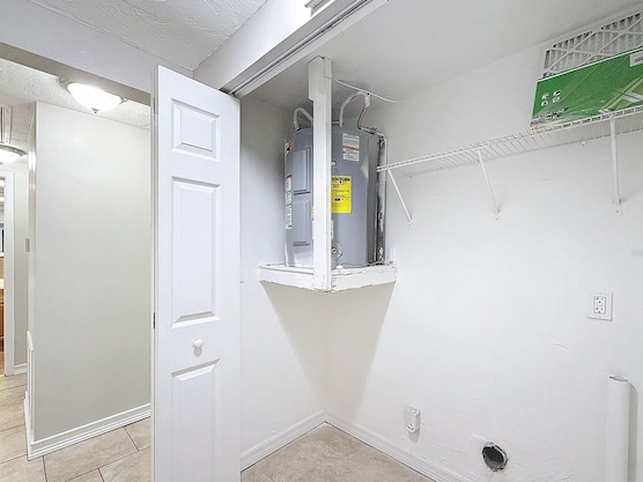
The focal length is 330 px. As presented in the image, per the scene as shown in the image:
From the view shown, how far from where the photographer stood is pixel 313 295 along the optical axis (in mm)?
2293

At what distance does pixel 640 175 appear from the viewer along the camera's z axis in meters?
1.28

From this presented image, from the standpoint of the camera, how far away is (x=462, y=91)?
1.74 metres

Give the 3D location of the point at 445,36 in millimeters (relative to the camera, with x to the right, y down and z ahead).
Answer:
(510, -844, 1423)

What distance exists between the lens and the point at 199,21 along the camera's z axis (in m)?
1.32

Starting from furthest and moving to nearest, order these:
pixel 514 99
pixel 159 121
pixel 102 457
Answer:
pixel 102 457
pixel 514 99
pixel 159 121

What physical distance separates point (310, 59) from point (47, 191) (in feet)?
6.08

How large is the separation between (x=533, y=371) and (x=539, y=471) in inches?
17.2

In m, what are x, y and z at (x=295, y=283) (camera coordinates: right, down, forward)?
(-0.14, 0.23, 1.72)

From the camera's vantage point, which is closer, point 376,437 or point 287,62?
point 287,62

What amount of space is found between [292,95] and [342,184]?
0.67 m

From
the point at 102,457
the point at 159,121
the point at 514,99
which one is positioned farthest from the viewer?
the point at 102,457

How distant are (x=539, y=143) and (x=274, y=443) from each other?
7.13 ft

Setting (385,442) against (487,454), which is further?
(385,442)

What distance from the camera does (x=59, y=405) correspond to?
202cm

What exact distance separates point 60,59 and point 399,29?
1.30m

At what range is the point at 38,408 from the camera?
6.38 ft

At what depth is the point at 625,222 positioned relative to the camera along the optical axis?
1.32m

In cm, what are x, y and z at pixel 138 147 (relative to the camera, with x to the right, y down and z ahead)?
(-140, -71, 246)

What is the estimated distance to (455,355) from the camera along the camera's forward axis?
1753 mm

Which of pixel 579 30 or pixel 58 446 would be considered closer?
pixel 579 30

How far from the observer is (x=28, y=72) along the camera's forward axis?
66.6 inches

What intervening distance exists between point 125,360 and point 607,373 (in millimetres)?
2807
